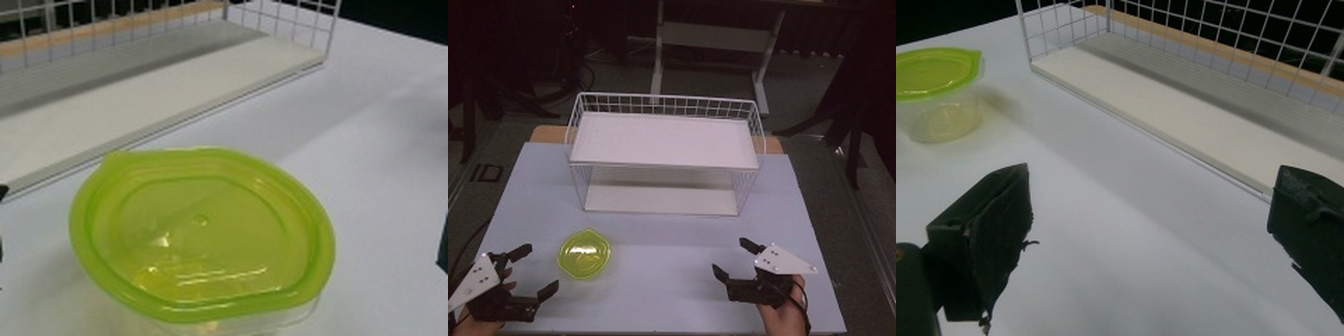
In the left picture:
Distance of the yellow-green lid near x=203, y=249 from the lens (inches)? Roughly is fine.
7 inches
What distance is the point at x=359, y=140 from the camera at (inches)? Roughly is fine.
15 inches
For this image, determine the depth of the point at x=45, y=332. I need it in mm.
197 millimeters
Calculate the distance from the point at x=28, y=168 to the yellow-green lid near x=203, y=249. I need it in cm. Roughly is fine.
16 centimeters
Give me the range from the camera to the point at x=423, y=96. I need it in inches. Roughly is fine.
19 inches
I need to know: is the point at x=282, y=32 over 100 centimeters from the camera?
No
